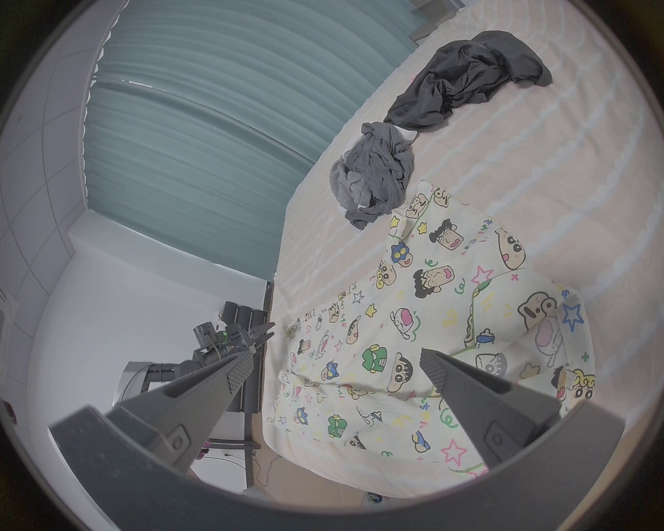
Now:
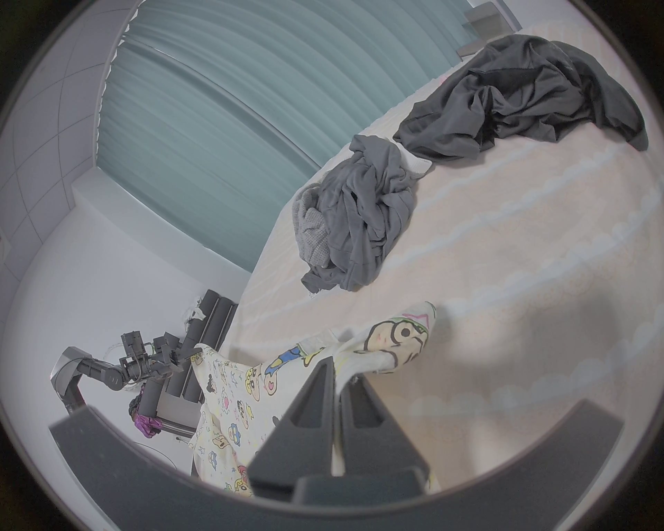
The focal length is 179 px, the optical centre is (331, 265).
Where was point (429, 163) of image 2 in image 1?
[415, 132]
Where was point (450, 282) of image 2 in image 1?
[446, 182]
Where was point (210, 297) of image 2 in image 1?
[229, 308]
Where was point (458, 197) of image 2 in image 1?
[438, 146]
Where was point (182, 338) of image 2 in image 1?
hidden
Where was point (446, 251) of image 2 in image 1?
[439, 171]
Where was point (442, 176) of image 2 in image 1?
[425, 138]
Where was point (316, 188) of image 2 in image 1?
[344, 162]
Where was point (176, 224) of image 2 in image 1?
[181, 247]
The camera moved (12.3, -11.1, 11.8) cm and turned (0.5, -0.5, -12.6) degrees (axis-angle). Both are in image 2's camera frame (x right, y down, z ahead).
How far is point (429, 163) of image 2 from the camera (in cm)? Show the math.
Match in image 1: (415, 132)
Lens distortion: too large to triangulate
Estimated depth ≈ 23.1 cm
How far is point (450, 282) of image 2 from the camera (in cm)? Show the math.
Match in image 1: (446, 182)
Lens distortion: too large to triangulate
Estimated depth ≈ 14.4 cm
